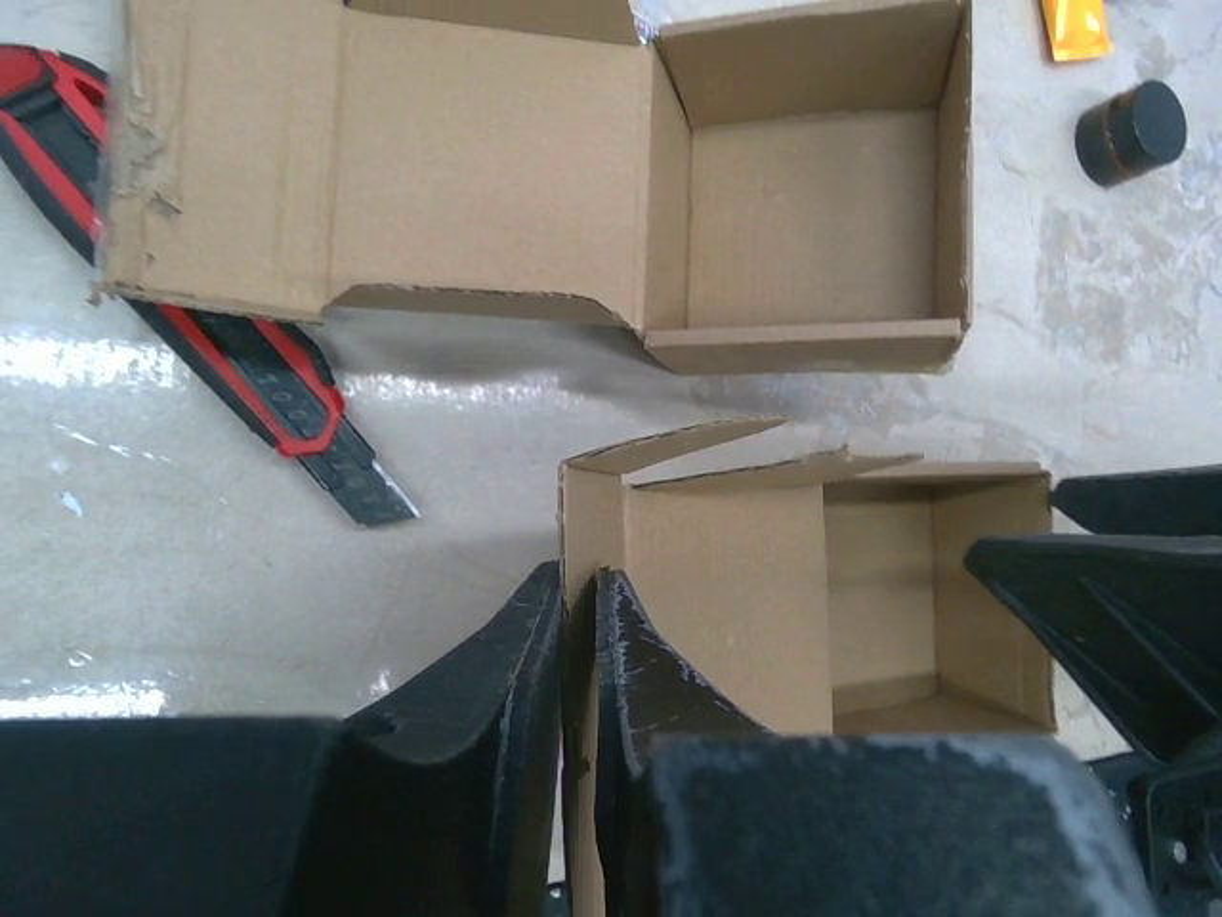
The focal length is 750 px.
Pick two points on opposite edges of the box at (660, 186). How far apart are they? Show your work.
True size ≈ 25.8 cm
Endpoints: (109, 186), (970, 186)
Apparent size = 970 − 109 = 861 px
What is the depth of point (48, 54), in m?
0.211
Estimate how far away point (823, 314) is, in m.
0.285
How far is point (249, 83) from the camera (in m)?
0.226
